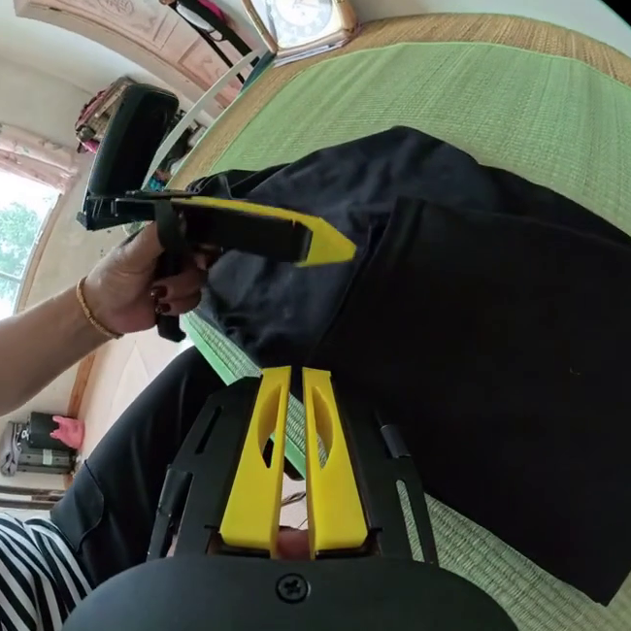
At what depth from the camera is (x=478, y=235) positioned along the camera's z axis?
18.6 centimetres

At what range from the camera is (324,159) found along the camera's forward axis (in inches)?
12.71

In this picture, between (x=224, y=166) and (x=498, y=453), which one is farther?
(x=224, y=166)

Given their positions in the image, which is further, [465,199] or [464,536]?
[465,199]

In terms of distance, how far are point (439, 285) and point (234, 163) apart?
1.708 ft

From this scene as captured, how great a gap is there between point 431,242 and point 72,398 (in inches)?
147.46

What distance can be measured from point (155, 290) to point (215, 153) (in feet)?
2.031

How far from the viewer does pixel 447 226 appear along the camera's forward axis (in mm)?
202

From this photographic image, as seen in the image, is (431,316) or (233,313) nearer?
(431,316)

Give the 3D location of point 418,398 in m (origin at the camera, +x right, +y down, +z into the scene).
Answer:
(0.068, 0.051, 0.165)

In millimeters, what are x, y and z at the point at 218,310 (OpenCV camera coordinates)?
(-111, -9, 305)

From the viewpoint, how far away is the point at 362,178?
28.2 cm

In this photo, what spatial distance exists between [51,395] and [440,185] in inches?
149.99

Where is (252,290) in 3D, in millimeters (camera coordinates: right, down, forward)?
(-67, -28, 295)

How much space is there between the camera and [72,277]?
210.4 cm

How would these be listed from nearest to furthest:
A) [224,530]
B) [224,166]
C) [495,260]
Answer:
[224,530] → [495,260] → [224,166]

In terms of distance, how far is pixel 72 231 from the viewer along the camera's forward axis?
196.0cm

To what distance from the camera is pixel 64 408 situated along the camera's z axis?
2279 millimetres

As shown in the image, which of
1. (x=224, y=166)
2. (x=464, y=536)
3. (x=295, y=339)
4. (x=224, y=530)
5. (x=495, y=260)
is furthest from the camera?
(x=224, y=166)

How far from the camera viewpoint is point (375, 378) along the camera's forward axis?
0.185 meters

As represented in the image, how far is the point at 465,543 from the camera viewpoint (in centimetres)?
10.8

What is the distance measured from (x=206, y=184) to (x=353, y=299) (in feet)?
1.200

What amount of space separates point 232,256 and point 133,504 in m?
0.314
